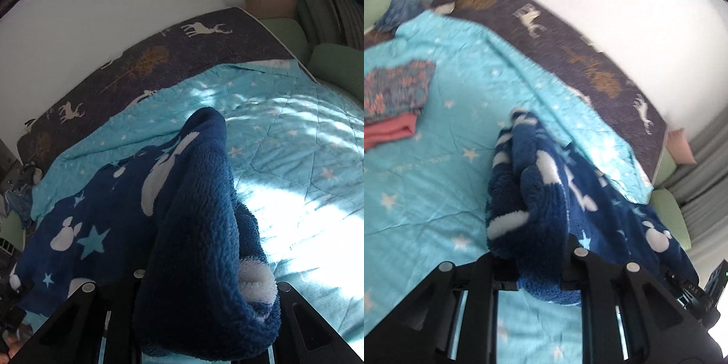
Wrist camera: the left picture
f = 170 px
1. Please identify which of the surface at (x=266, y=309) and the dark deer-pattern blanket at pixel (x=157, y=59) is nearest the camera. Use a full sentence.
Between the dark deer-pattern blanket at pixel (x=157, y=59) and the surface at (x=266, y=309), the nearer to the camera turns out to be the surface at (x=266, y=309).
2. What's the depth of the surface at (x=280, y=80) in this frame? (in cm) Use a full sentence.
The z-distance from the camera to the surface at (x=280, y=80) is 52.1 cm.
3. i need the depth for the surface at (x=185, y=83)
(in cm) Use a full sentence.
The camera depth at the surface at (x=185, y=83) is 61.0 cm.
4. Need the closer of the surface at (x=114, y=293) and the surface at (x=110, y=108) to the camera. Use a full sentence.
Between the surface at (x=114, y=293) and the surface at (x=110, y=108), the one more in the foreground is the surface at (x=114, y=293).
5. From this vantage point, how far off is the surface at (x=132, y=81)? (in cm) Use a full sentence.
The surface at (x=132, y=81) appears at a camera distance of 71.9 cm.
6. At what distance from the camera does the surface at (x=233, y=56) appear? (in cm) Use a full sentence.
The distance from the camera to the surface at (x=233, y=56) is 59.5 cm.
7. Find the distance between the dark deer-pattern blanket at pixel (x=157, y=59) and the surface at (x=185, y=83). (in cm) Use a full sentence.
As the crow flies, the dark deer-pattern blanket at pixel (x=157, y=59) to the surface at (x=185, y=83) is 26.4 cm.
